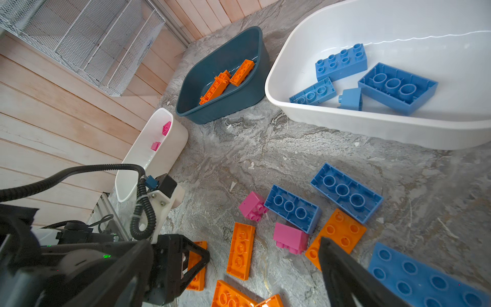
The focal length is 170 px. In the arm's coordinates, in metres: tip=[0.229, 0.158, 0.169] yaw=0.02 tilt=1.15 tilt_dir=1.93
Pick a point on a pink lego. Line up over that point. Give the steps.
Pink lego: pixel (290, 238)
Going straight down, the gripper lands at: (307, 256)
Gap right in the picture ≈ -0.010 m
Gap up in the picture ≈ 0.017 m
Picture right, in the arm's axes = (cos(yaw), sin(yaw)) = (cos(0.02), sin(0.02)) = (1.000, 0.020)
Picture up, in the arm's axes = (-sin(yaw), cos(yaw)) = (-0.020, 1.000)
Move = gap right × picture right + gap up × picture up = -0.010 × (1.000, 0.020) + 0.017 × (-0.020, 1.000) = (-0.010, 0.017) m
Goal = tip + move = (0.229, 0.158) + (-0.010, 0.017) = (0.219, 0.175) m
Distance to move = √((-0.010)² + 0.017²) = 0.01972 m
Lined up already (within 0.02 m)? 0.01972 < 0.02, so yes
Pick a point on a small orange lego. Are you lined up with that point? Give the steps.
Small orange lego: pixel (243, 237)
Going straight down, the gripper lands at: (307, 256)
Gap right in the picture ≈ -0.088 m
Gap up in the picture ≈ 0.027 m
Picture right, in the arm's axes = (cos(yaw), sin(yaw)) = (cos(0.02), sin(0.02)) = (1.000, 0.020)
Picture up, in the arm's axes = (-sin(yaw), cos(yaw)) = (-0.020, 1.000)
Move = gap right × picture right + gap up × picture up = -0.088 × (1.000, 0.020) + 0.027 × (-0.020, 1.000) = (-0.089, 0.025) m
Goal = tip + move = (0.229, 0.158) + (-0.089, 0.025) = (0.140, 0.183) m
Distance to move = √((-0.089)² + 0.025²) = 0.092 m
Lined up (within 0.02 m)? 0.092 ≥ 0.02, so no
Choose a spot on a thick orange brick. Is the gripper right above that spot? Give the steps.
Thick orange brick: pixel (197, 285)
Going straight down, the gripper lands at: (307, 256)
Gap right in the picture ≈ -0.177 m
Gap up in the picture ≈ -0.029 m
Picture right, in the arm's axes = (cos(yaw), sin(yaw)) = (cos(0.02), sin(0.02)) = (1.000, 0.020)
Picture up, in the arm's axes = (-sin(yaw), cos(yaw)) = (-0.020, 1.000)
Move = gap right × picture right + gap up × picture up = -0.177 × (1.000, 0.020) + (-0.029) × (-0.020, 1.000) = (-0.176, -0.033) m
Goal = tip + move = (0.229, 0.158) + (-0.176, -0.033) = (0.053, 0.125) m
Distance to move = √((-0.176)² + (-0.033)²) = 0.179 m
Lined up (within 0.02 m)? 0.179 ≥ 0.02, so no
